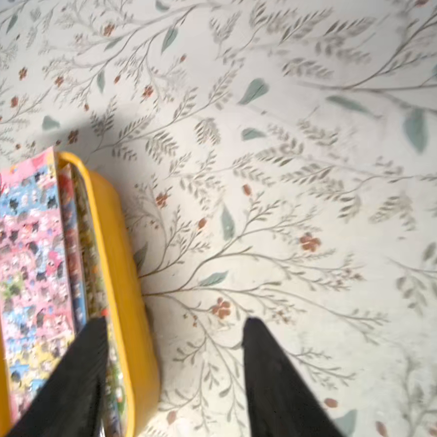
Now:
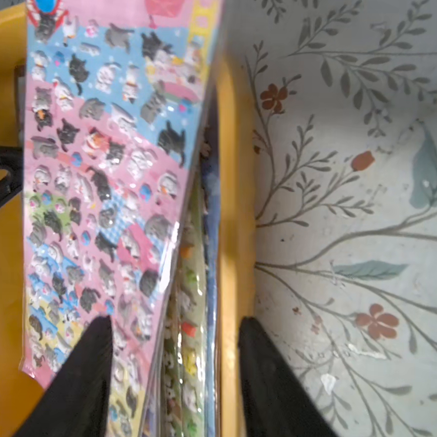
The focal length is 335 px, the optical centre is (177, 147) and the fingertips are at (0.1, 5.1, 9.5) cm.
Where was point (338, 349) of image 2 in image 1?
[207, 332]
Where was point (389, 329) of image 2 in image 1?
[226, 310]
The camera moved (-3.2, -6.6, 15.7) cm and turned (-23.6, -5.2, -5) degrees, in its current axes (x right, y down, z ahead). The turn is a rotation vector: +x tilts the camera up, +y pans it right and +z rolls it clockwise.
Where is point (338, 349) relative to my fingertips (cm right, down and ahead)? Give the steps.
In image 1: (207, 332)
Lens distortion: small
Corrected for the turn = (207, 332) rotated by (23.6, 5.2, 5) degrees = (224, 182)
Shift in y = 182 - 349 = -167 px
Pixels from centre = 182 - 147 = 35 px
Depth = (focal length * move down - pixels from centre * move ahead) / shift = (335 * (-6.6) - 35 * 15.7) / (-167) = (-2211 - 549.5) / (-167) = -2760.5 / (-167) = 16.5 cm
Right of the camera ≈ 8.0 cm
Down from the camera ≈ 9.3 cm
Offset = (right, down, depth) - fingertips = (8.0, 9.3, 16.5) - (0.1, 5.1, 9.5) = (7.9, 4.2, 7.0) cm
If I closed now, would that point be between the fingertips? no
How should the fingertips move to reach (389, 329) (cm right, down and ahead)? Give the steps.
In image 1: (226, 310)
Lens distortion: small
Corrected for the turn = (226, 310) rotated by (23.6, 5.2, 5) degrees = (244, 166)
Shift in y = 166 - 329 = -163 px
Pixels from centre = 166 - 147 = 19 px
Depth = (focal length * move down - pixels from centre * move ahead) / shift = (335 * (-6.6) - 19 * 15.7) / (-163) = (-2211 - 298.3) / (-163) = -2509.3 / (-163) = 15.4 cm
Right of the camera ≈ 9.8 cm
Down from the camera ≈ 7.9 cm
Offset = (right, down, depth) - fingertips = (9.8, 7.9, 15.4) - (0.1, 5.1, 9.5) = (9.7, 2.8, 5.9) cm
If I closed now, would that point be between the fingertips? no
